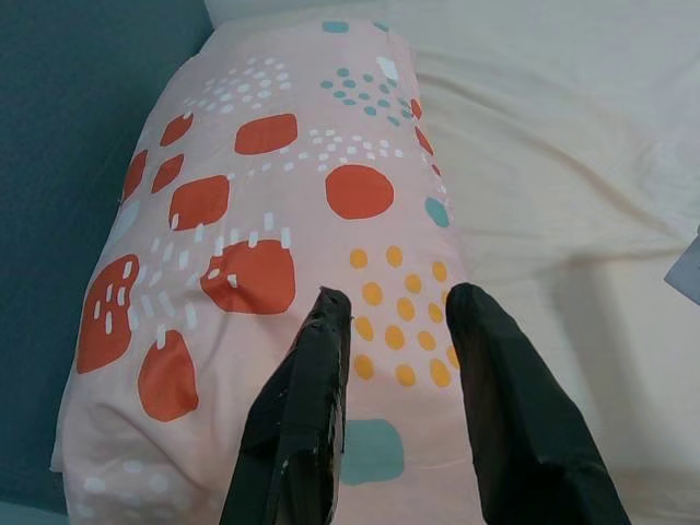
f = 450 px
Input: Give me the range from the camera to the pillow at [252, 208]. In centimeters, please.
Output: 34.2 cm
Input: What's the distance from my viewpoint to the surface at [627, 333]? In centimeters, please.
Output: 40.6 cm
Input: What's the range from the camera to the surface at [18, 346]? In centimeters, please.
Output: 44.5 cm
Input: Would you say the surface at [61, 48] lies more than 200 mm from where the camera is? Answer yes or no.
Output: Yes
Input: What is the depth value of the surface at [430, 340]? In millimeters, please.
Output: 295 mm
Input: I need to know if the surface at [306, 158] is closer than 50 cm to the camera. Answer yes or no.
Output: Yes
